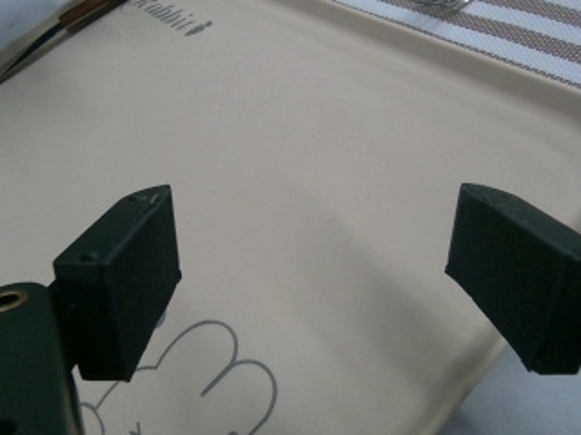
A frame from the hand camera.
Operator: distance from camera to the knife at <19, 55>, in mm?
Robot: 297
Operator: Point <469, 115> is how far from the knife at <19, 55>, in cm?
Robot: 32.2
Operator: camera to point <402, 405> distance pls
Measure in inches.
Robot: 4.8
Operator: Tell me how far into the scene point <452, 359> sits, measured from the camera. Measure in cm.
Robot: 12.7
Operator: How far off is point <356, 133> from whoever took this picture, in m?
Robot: 0.185
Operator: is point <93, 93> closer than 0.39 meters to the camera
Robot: yes
